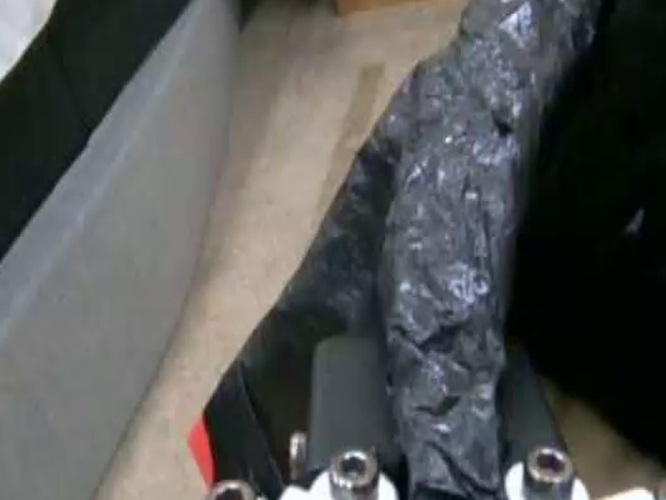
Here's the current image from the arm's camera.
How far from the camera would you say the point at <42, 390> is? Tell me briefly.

Measured from the camera, the point at <42, 390> is 50 centimetres away.

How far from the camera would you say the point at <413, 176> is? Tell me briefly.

Measured from the camera, the point at <413, 176> is 11 centimetres away.

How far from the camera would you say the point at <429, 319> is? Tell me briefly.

Measured from the camera, the point at <429, 319> is 10 centimetres away.

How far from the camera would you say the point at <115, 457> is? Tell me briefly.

Measured from the camera, the point at <115, 457> is 59 centimetres away.

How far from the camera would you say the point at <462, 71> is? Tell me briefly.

Measured from the camera, the point at <462, 71> is 12 centimetres away.

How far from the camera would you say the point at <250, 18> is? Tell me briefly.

Measured from the camera, the point at <250, 18> is 133 centimetres away.

